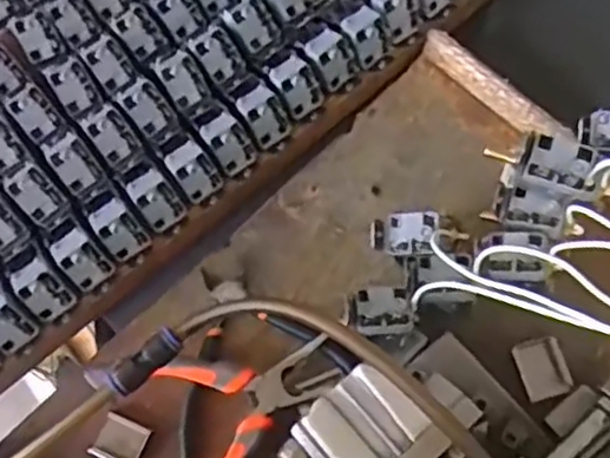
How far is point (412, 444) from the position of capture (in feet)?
1.14

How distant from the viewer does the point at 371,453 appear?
348 mm

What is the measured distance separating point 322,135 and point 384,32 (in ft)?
0.25

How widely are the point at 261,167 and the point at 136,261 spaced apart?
9.8cm

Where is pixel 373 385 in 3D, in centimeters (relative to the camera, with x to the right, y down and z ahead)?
(3.3, 7.6, 36.4)

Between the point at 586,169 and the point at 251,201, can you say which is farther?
the point at 251,201

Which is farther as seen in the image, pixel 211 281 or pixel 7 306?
pixel 211 281

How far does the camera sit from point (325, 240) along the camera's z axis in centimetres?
48.4

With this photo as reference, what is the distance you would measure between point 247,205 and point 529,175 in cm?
19.5

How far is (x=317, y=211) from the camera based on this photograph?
0.49 meters

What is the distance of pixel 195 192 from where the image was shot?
0.46 meters

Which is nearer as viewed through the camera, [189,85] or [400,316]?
[400,316]

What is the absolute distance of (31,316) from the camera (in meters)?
0.44

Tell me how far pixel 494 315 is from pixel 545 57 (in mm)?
220

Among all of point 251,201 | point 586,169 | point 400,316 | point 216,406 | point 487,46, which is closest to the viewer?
point 586,169

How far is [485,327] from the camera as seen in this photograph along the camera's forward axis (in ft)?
1.50

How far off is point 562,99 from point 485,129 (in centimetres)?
10.8

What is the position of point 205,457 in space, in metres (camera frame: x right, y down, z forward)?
(-0.058, 0.134, 0.443)

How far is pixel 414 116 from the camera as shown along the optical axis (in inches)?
19.67

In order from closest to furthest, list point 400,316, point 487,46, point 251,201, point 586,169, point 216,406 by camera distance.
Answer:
point 586,169
point 400,316
point 216,406
point 251,201
point 487,46

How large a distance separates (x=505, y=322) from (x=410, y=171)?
0.11 m

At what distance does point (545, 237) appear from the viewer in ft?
1.32

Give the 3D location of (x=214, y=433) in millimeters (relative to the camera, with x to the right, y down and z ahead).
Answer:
(-53, 121, 445)
